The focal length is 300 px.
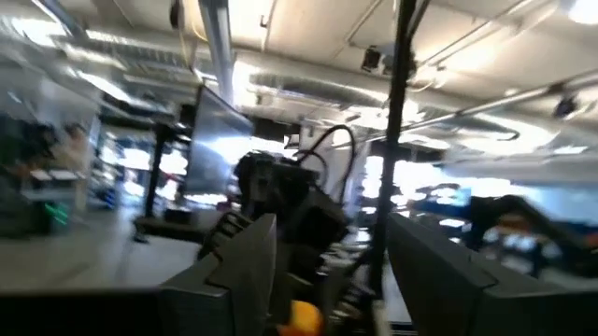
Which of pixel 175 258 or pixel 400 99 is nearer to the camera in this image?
pixel 400 99

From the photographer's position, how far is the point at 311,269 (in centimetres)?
30.5

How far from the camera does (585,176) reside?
13.937 ft

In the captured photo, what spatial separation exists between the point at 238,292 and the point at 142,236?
1.36 meters

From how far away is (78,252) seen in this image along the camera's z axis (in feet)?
12.11

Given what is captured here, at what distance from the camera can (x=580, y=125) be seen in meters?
4.27

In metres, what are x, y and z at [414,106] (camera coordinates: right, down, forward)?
(1.634, -0.931, 4.363)

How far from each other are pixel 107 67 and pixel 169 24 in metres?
1.73

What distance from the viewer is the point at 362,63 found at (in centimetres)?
403.5

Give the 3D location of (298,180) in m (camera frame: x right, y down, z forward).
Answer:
(-0.003, 0.012, 0.370)

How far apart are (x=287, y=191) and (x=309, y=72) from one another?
13.840 feet

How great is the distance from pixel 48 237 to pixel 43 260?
39.89 inches

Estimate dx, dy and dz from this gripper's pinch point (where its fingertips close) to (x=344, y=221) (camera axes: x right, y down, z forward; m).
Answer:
(0.035, 0.034, 0.209)

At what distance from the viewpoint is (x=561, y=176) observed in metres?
4.43

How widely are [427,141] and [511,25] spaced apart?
2562 mm

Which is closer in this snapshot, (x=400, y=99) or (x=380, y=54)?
(x=400, y=99)

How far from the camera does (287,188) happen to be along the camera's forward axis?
0.37m

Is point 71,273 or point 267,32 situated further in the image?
point 267,32

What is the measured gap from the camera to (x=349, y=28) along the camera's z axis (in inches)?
137.12

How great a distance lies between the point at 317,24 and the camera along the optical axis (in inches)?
138.02

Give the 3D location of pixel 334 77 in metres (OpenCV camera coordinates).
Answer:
(0.471, -1.348, 4.368)

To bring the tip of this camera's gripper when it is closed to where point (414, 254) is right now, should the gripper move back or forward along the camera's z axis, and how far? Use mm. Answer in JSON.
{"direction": "back", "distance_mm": 27}

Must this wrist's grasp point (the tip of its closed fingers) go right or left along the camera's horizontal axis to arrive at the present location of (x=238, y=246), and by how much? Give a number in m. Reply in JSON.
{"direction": "left", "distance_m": 0.026}

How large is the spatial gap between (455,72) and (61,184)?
593.3 centimetres

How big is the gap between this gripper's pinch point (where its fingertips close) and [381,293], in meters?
0.75

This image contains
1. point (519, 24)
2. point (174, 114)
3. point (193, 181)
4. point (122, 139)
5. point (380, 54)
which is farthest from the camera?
point (174, 114)

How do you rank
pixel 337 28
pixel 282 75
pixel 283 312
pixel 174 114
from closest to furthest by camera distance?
pixel 283 312, pixel 337 28, pixel 282 75, pixel 174 114
